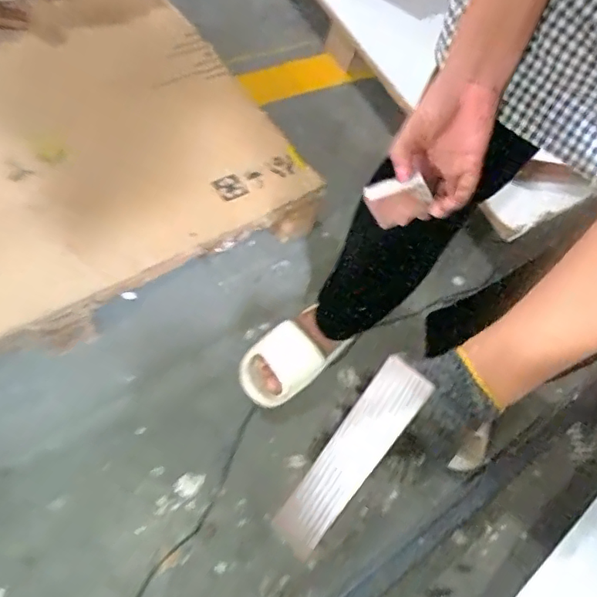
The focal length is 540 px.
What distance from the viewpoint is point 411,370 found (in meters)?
0.406

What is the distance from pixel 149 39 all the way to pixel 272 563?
3.546 feet

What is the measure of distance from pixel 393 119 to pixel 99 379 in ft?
3.129

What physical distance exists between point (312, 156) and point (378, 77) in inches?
10.56

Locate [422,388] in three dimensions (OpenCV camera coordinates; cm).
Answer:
(9.2, 6.7, 40.1)

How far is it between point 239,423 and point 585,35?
0.729 m

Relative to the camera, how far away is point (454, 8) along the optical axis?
53.2 centimetres

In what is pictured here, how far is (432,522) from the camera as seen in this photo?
875 millimetres

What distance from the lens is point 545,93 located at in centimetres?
49.2

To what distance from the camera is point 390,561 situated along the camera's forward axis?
2.768 feet

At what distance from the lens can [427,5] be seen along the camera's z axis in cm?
148.2

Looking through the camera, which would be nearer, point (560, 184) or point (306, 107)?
point (560, 184)

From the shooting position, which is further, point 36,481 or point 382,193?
point 36,481

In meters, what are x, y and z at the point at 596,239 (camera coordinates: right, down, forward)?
(0.218, -0.043, 0.389)

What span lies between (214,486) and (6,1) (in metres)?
0.988

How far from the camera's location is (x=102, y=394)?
92.4 centimetres

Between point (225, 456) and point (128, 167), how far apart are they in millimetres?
636

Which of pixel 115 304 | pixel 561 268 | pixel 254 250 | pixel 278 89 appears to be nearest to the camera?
pixel 561 268

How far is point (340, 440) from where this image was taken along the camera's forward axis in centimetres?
42.0

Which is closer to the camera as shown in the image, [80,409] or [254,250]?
[80,409]

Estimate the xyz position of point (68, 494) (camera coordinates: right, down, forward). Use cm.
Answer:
(-34.9, 29.8, 83.6)

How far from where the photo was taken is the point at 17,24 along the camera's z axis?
107.9cm

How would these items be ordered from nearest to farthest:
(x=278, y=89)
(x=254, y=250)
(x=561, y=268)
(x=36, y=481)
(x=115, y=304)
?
(x=561, y=268) < (x=36, y=481) < (x=115, y=304) < (x=254, y=250) < (x=278, y=89)
